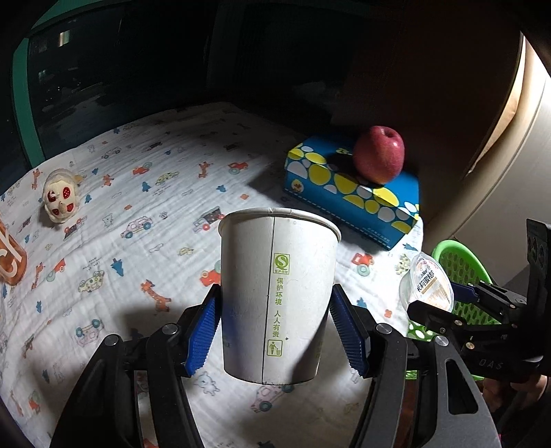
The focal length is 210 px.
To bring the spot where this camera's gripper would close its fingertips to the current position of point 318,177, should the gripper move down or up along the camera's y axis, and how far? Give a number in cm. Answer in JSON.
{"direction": "up", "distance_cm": 12.0}

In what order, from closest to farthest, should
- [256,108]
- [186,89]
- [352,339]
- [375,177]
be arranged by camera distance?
[352,339]
[375,177]
[186,89]
[256,108]

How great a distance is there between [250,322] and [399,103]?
42.4 centimetres

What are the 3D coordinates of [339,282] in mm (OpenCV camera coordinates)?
(87, 65, 274)

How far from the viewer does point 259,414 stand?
6.25 inches

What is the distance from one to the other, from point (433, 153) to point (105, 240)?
587mm

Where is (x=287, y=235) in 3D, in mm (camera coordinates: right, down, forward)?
(6, 1, 98)

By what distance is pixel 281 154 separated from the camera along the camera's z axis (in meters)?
0.457

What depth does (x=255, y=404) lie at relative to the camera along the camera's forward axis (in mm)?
166

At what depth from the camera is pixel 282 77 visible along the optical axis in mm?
508

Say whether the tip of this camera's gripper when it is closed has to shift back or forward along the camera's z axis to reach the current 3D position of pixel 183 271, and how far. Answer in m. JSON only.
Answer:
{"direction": "forward", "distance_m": 0.116}

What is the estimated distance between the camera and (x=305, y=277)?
97 millimetres

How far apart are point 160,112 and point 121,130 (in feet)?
0.454

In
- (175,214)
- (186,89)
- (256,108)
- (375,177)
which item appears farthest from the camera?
(256,108)

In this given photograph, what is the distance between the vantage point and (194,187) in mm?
343

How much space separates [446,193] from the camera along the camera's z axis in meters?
0.328

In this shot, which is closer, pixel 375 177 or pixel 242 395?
pixel 242 395

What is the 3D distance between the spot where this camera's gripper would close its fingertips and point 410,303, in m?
0.114

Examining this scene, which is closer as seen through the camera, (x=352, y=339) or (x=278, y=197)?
(x=352, y=339)

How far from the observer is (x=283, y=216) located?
99 millimetres

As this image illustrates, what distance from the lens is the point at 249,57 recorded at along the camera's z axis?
0.505 metres

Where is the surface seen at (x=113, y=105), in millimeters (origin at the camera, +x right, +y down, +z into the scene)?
(-420, -335, 354)

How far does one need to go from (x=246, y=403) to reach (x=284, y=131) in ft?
1.970

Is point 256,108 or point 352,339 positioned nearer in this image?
point 352,339

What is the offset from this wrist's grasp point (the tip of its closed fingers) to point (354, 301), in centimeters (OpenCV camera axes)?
(10.6, 5.4, 12.7)

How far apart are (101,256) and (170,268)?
0.117 metres
